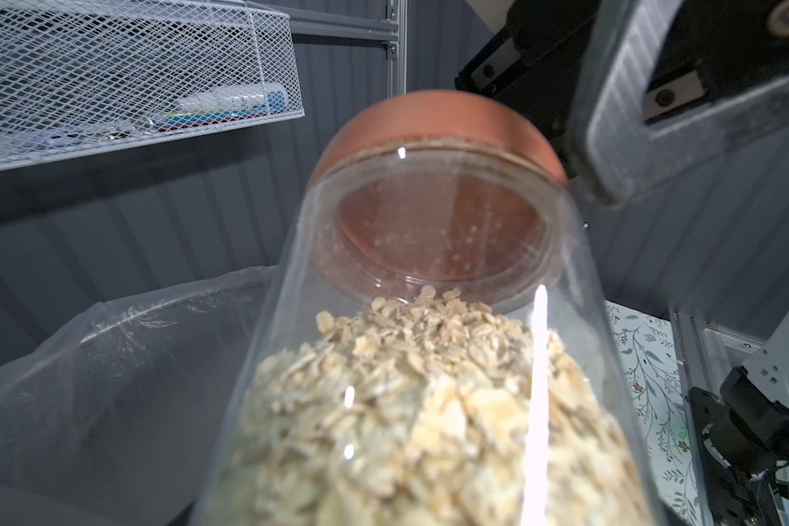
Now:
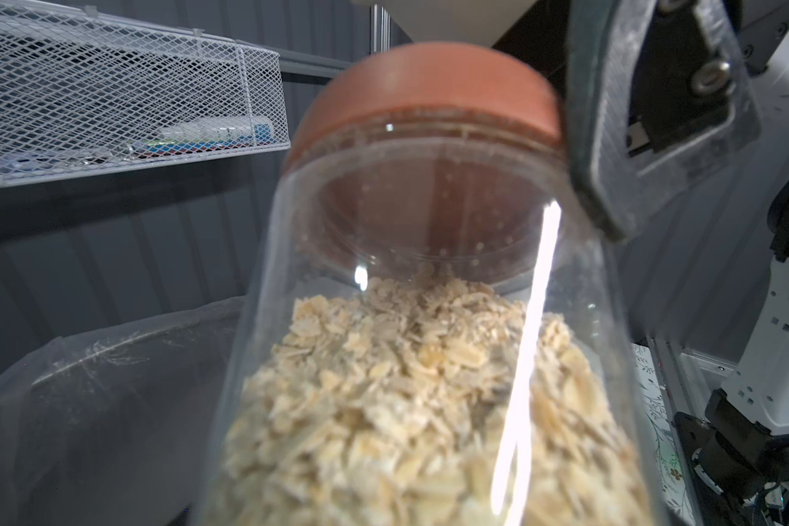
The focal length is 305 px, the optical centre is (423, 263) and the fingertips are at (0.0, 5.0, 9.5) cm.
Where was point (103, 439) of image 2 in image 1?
[143, 390]
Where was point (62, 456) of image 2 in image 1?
[111, 403]
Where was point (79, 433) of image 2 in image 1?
[123, 384]
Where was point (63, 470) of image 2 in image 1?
[113, 415]
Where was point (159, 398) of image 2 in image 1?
[188, 357]
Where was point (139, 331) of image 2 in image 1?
[166, 298]
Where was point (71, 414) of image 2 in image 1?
[115, 368]
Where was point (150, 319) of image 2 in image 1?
[175, 287]
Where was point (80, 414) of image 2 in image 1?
[123, 368]
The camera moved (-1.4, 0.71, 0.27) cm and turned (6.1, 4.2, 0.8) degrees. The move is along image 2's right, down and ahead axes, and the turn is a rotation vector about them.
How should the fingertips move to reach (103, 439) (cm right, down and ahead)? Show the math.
In image 1: (143, 390)
Lens distortion: small, but non-square pixels can throw off triangulation
Depth: about 18.6 cm
Right of the camera: about -19.6 cm
Down from the camera: about 10.1 cm
Offset = (right, down, depth) - fingertips = (-19.6, 10.1, 18.6) - (0.0, 5.0, 9.5) = (-19.6, 5.1, 9.1) cm
Is that point where the fingertips would close? no
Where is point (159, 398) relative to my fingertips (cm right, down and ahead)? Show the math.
In image 1: (188, 357)
Lens distortion: small
Without the rotation = (188, 357) rotated by (-6.1, -4.2, -0.8) degrees = (141, 405)
Parallax in x = 141 - 159 = -18 px
Pixels from centre = 141 - 423 = -282 px
Depth = (focal length * move right - pixels from centre * move ahead) / parallax = (305 * (-1.4) - (-282) * 0.27) / (-18) = (-427 - (-76.14)) / (-18) = -350.86 / (-18) = 19.5 cm
Right of the camera: about -16.9 cm
Down from the camera: about 8.1 cm
Offset = (right, down, depth) - fingertips = (-16.9, 8.1, 19.5) - (0.0, 5.0, 9.5) = (-16.9, 3.1, 10.0) cm
Is that point where the fingertips would close? no
